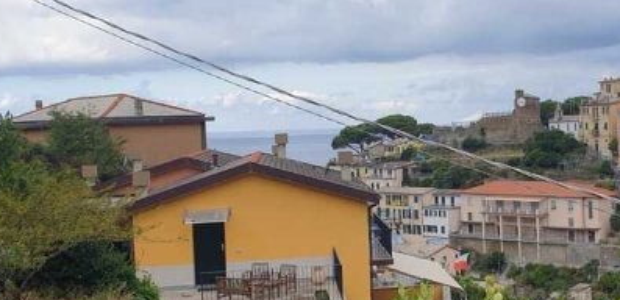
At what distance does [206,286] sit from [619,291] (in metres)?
47.0

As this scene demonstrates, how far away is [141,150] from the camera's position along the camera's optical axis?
30.7 metres

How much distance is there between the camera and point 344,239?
15230mm

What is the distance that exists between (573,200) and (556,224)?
402 cm

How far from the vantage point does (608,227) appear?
72.1m

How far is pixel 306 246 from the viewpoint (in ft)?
50.3

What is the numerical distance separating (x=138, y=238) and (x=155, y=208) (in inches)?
22.6

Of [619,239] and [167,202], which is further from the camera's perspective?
[619,239]

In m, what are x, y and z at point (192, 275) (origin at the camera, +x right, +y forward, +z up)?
(-1.99, 15.69, -2.16)

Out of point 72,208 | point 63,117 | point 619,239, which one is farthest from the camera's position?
point 619,239

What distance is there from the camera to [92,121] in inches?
1082

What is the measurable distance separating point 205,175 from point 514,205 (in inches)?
2461

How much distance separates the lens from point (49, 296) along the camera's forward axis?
497 inches

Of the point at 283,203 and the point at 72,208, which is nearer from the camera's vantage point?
the point at 72,208

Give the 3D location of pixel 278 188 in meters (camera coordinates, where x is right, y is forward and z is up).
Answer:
(-0.52, 15.33, -0.65)

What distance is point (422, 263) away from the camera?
803 inches

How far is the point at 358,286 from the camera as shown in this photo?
49.0 feet

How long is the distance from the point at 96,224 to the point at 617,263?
58976 millimetres

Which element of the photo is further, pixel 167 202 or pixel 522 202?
pixel 522 202

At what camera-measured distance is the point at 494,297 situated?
8.48ft

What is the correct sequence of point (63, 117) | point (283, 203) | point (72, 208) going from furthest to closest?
point (63, 117), point (283, 203), point (72, 208)

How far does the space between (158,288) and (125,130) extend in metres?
15.8

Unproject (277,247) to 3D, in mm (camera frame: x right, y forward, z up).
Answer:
(-545, 15433, -1664)
